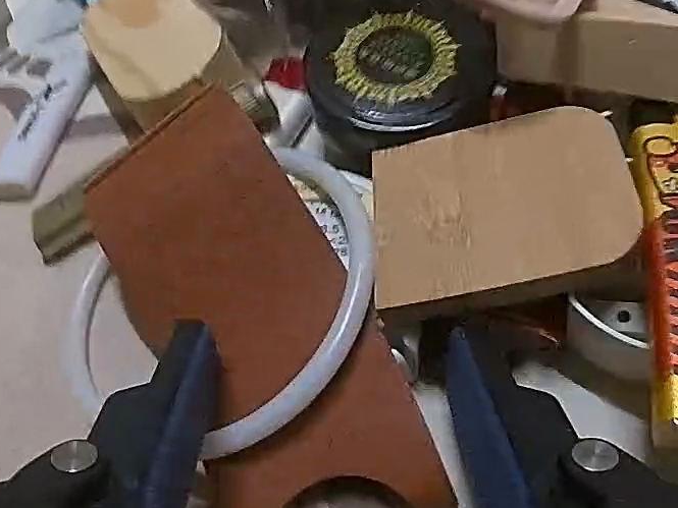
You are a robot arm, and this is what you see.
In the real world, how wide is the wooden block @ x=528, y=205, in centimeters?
5 cm.
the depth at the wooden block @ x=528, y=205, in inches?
5 in.
